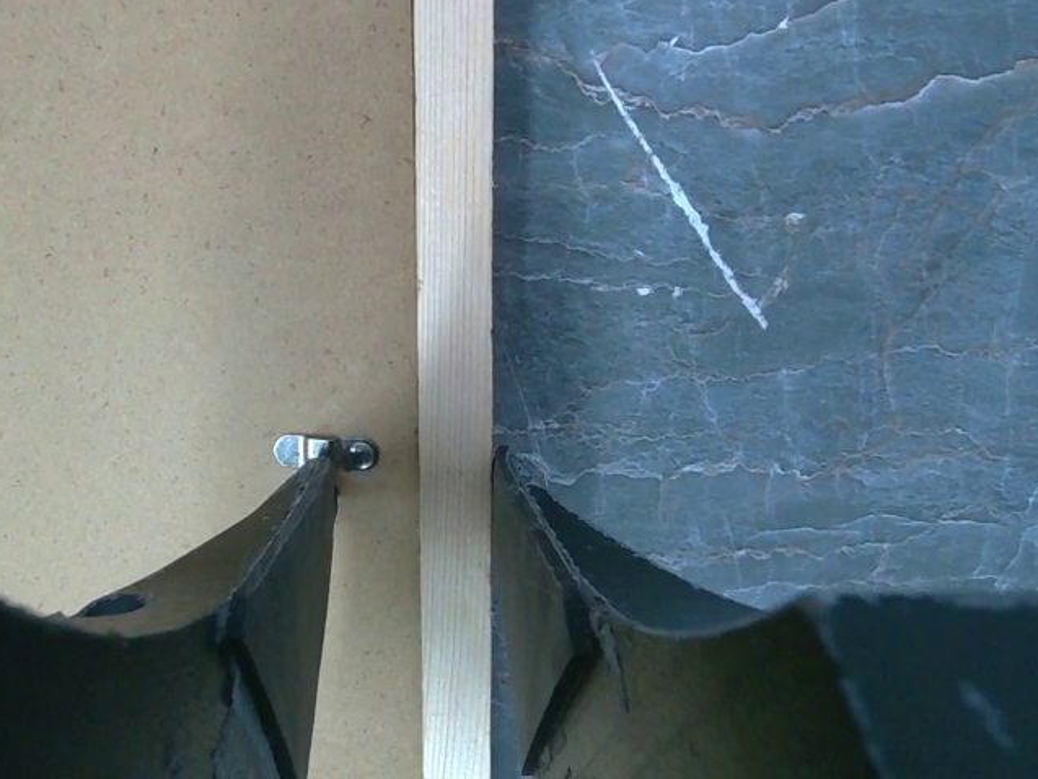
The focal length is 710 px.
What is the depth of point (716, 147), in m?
0.148
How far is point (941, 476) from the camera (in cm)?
15.8
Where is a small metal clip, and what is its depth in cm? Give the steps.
Location: (354, 452)
Endpoints: (274, 450), (378, 455)
Apparent span = sqrt((378 - 274)^2 + (455 - 450)^2) = 104 px
True span ≈ 2.4 cm
Distance from the camera = focal length * true span / apparent span = 710 * 2.4 / 104 = 16.4 cm
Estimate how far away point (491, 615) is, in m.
0.162
